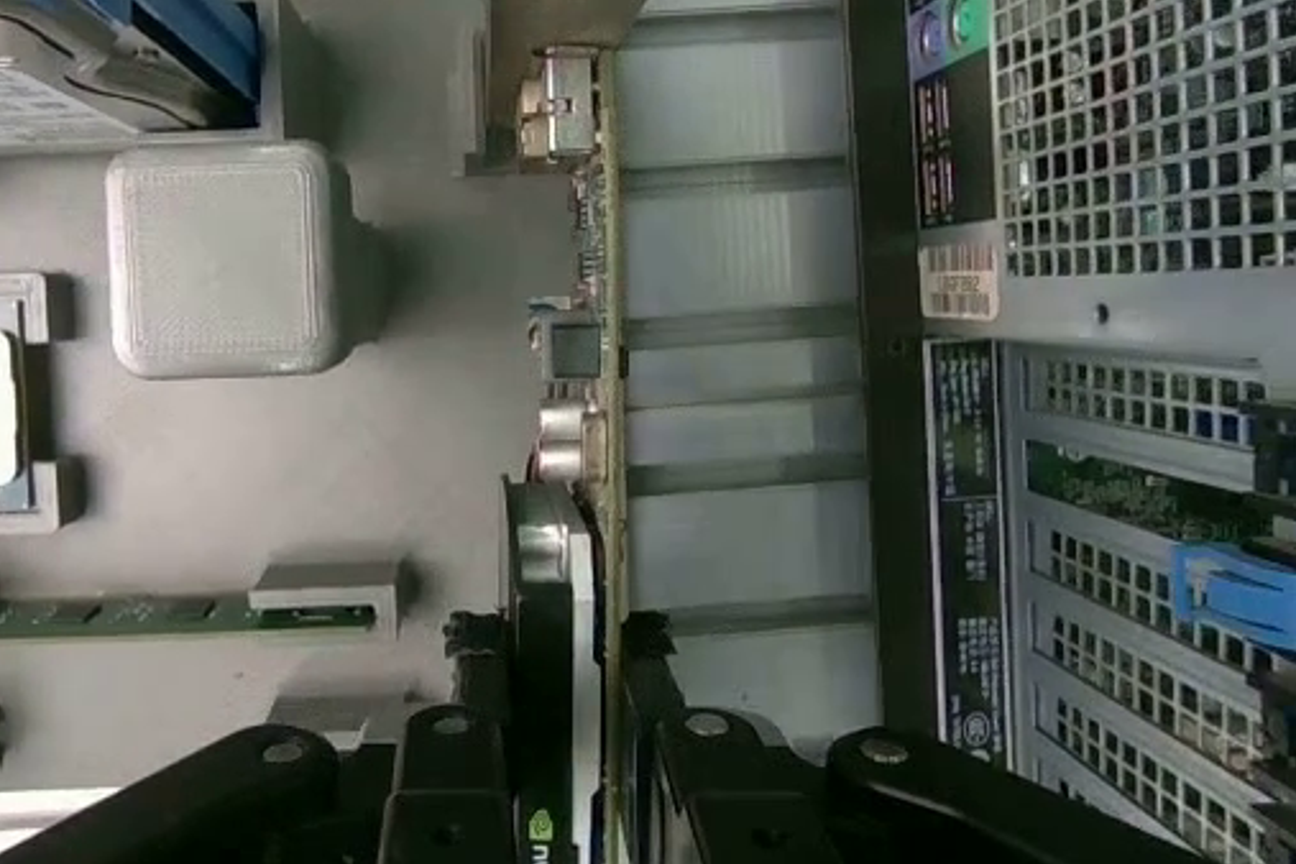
- Someone behind the camera has a finger on the grey block at (221, 254). Should I tell them to slide it left or right to reach the gpu?
= right
- If you stuck a marker halfway between the grey block at (221, 254) and the gpu, which side of the marker would the grey block at (221, 254) be on, right or left?
= left
